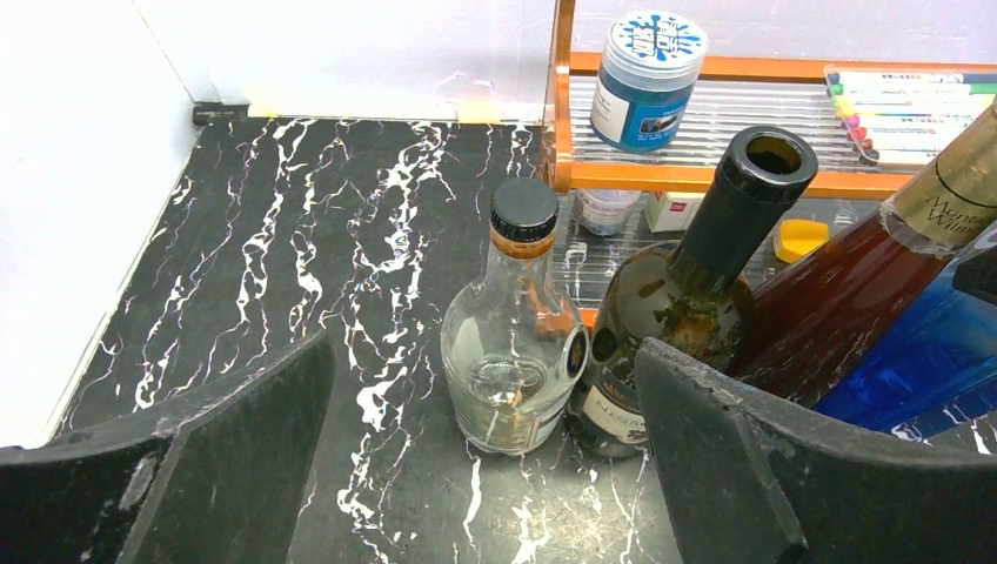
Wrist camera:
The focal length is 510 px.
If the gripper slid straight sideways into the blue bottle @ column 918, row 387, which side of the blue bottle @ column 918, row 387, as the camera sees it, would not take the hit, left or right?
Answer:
right
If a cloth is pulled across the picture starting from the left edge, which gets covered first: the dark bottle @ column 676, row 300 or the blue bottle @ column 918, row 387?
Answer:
the dark bottle
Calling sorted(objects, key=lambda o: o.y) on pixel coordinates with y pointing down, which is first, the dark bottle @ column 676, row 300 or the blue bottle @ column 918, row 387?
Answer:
the dark bottle
